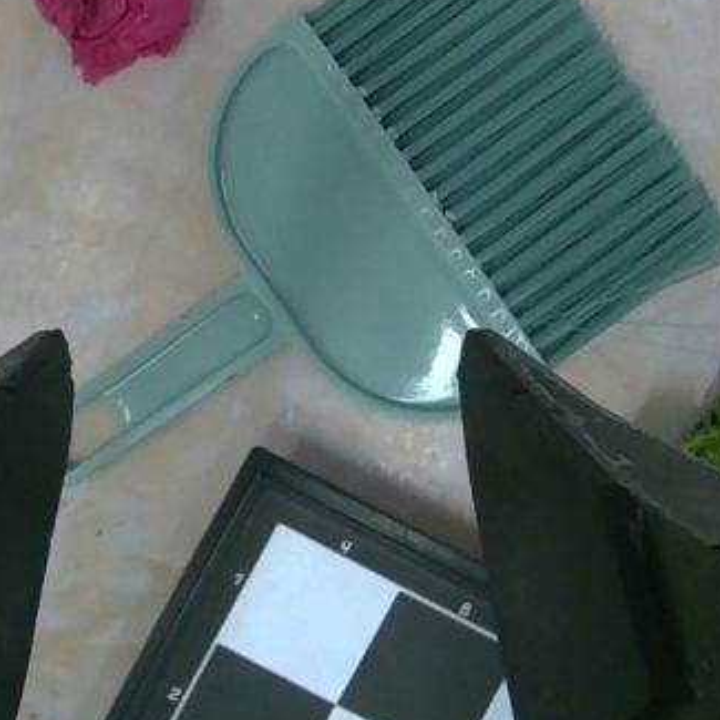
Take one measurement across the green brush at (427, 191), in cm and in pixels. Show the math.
Physical size ≈ 16.8 cm
Endpoints: (113, 404), (619, 61)
Size in pixels = √((619 − 113)² + (404 − 61)²) = 611 px
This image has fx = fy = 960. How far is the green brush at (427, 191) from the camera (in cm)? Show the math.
Depth = focal length × physical size ÷ size in pixels = 960 × 16.8 ÷ 611 = 26.4 cm
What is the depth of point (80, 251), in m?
0.27
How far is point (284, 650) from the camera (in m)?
0.25
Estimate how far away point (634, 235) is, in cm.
26.0
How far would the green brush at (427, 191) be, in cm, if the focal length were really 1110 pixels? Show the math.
Depth = focal length × physical size ÷ size in pixels = 1110 × 16.8 ÷ 611 = 30.5 cm
